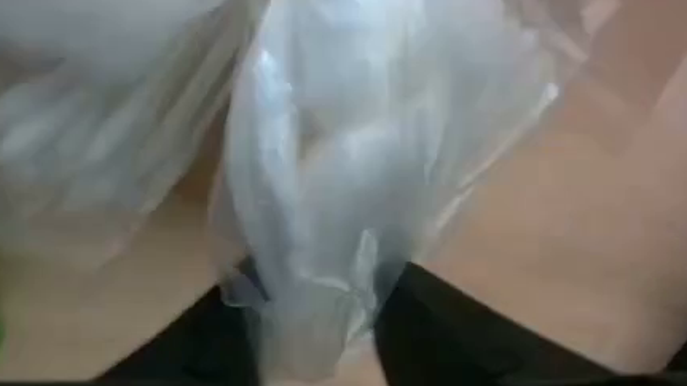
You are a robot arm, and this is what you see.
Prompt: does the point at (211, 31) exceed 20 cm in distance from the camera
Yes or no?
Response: No

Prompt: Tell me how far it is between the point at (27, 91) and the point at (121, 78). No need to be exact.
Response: Approx. 2 cm

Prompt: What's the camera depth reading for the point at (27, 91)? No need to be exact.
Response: Approx. 9 cm

